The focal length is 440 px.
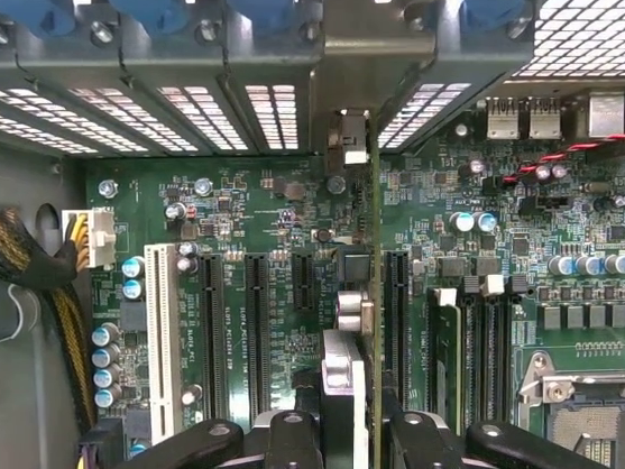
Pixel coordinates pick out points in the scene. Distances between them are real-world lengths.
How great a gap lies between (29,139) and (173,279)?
74 millimetres

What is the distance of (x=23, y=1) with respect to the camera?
0.077 m

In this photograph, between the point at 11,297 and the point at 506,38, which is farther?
the point at 11,297

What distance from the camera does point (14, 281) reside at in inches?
5.17

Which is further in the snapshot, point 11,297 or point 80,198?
point 80,198

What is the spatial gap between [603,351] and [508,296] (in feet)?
0.193

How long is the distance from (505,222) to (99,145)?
0.172 m

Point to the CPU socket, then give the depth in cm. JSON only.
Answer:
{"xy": [597, 414], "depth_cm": 19.8}

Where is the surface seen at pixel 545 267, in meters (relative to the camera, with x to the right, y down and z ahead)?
(0.106, 0.015, 0.199)

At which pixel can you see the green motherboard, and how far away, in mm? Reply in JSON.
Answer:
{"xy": [273, 202], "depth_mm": 197}

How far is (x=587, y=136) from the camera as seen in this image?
174 millimetres

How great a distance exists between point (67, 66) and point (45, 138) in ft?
0.251

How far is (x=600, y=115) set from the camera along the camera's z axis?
172 mm

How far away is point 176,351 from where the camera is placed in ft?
0.630

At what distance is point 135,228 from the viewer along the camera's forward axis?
7.69 inches

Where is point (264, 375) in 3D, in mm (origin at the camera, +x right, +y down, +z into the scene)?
(-22, 63, 195)

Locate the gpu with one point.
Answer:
(375, 312)

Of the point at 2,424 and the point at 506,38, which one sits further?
the point at 2,424

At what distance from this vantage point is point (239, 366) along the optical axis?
19.6 cm

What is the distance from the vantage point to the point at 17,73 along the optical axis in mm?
91
